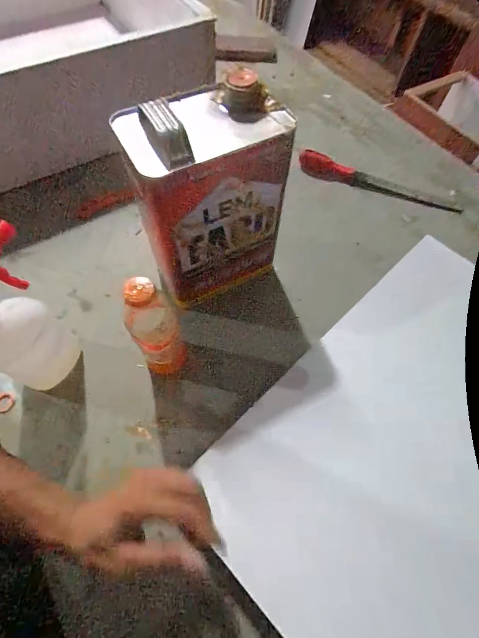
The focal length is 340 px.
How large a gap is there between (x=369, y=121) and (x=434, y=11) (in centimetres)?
155.5

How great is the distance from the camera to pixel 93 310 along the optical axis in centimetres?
52.0

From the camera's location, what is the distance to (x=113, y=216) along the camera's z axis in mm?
607

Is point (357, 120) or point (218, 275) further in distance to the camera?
point (357, 120)

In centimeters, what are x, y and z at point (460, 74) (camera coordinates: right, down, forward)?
(108.3, -119.8, 168.8)

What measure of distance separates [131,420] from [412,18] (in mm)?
2373

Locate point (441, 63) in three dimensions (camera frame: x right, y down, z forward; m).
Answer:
(1.116, -1.414, 1.910)

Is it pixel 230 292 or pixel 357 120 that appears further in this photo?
pixel 357 120

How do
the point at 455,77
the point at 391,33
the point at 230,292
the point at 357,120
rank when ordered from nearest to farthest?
the point at 230,292 → the point at 357,120 → the point at 455,77 → the point at 391,33

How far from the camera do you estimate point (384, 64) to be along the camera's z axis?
2.224 metres

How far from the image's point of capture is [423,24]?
5.740 ft

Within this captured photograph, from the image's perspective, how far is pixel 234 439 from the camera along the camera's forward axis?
1.310 feet

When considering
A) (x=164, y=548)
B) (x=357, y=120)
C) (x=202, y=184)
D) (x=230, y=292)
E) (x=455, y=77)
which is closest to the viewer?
(x=164, y=548)

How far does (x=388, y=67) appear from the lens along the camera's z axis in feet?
7.338

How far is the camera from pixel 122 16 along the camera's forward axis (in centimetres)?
101.2

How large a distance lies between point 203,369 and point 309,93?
686 millimetres

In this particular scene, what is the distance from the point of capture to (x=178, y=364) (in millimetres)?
481

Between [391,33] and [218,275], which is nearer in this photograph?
[218,275]

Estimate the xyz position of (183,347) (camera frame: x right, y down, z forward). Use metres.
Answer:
(-0.080, 0.040, 0.492)

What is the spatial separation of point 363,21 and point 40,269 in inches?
96.67

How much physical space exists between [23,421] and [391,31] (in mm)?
2596

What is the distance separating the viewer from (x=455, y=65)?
1.804m

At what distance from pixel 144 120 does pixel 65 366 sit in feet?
1.046
